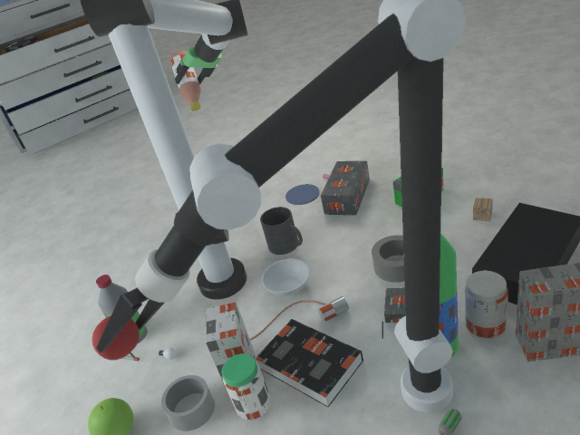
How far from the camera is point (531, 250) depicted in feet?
3.631

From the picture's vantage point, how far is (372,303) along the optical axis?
3.825ft

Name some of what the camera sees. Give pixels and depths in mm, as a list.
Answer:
- jar [486, 304]: 973 mm
- book [310, 362]: 1031 mm
- bottle [187, 82]: 1547 mm
- box [226, 334]: 972 mm

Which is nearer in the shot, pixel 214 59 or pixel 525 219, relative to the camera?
pixel 525 219

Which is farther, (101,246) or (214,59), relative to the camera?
(101,246)

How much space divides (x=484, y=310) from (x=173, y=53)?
3.721 feet

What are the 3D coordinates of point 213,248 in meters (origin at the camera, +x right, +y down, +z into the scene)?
(-0.177, 0.072, 1.218)

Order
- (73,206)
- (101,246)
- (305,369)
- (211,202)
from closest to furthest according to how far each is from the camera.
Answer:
(211,202) → (305,369) → (101,246) → (73,206)

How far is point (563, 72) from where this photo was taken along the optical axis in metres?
1.864

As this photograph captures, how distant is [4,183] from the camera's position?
81.50 inches

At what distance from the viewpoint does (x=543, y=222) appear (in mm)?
1169

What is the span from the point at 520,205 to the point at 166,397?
888mm

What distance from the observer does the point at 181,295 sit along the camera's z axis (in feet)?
4.316

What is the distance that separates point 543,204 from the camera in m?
1.316

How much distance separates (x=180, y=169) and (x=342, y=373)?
518 millimetres

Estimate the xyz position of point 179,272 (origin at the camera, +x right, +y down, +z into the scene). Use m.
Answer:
(-0.131, 0.065, 0.627)

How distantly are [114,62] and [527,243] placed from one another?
180.2 centimetres

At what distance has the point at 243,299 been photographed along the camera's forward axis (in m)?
1.259
